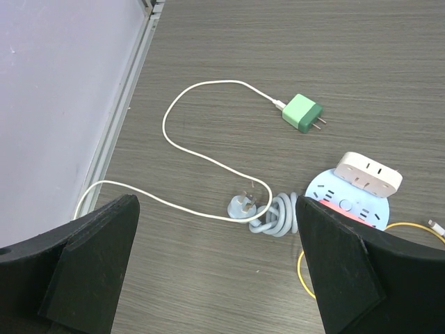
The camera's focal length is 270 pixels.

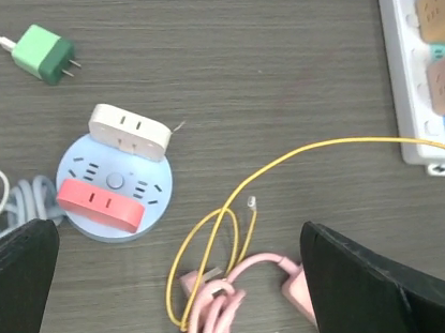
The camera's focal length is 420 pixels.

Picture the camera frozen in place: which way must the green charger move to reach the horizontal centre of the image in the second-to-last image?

Left

